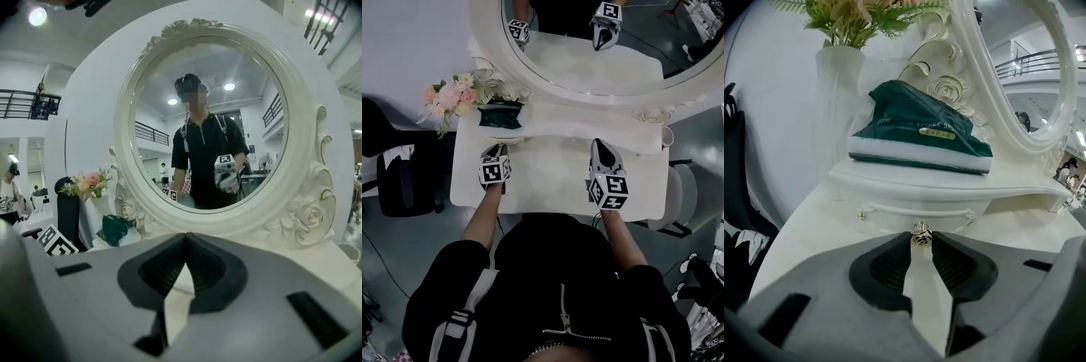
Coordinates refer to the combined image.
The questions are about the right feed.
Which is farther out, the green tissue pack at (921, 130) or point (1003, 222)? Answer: point (1003, 222)
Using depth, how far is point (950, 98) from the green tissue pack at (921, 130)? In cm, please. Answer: 11.3 centimeters
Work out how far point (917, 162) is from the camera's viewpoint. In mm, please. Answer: 102 millimeters
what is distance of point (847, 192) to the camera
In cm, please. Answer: 10.8 centimeters
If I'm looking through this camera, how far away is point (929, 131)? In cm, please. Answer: 8.4 centimeters
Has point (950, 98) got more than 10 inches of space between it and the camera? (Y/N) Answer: N
